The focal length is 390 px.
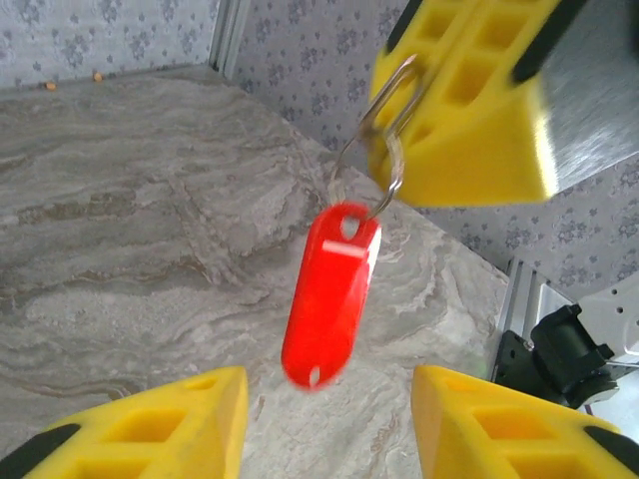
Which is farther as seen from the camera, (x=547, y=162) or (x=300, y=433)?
(x=300, y=433)

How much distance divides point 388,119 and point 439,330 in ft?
1.532

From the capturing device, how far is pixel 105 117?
0.558m

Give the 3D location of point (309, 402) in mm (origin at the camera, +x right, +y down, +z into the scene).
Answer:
(-15, 158, 379)

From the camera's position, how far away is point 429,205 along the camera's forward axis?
10.2 cm

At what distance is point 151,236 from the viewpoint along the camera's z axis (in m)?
0.444

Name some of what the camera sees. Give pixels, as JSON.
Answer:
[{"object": "silvery wire ring", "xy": [398, 170]}, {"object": "red plastic tag", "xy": [329, 300]}]

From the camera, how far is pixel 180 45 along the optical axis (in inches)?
29.46

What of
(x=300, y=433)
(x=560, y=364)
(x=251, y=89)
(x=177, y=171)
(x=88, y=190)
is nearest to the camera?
(x=300, y=433)

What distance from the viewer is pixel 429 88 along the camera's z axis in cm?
9.3

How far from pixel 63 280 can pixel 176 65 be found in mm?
556

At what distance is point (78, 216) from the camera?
1.394 feet

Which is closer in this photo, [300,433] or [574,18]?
[574,18]

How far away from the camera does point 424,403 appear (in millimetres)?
83

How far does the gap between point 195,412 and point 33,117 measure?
59.3 centimetres

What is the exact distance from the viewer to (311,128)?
0.834 metres

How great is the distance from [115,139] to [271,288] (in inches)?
12.09

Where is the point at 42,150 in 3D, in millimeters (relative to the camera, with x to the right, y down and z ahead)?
(-342, -109, 470)
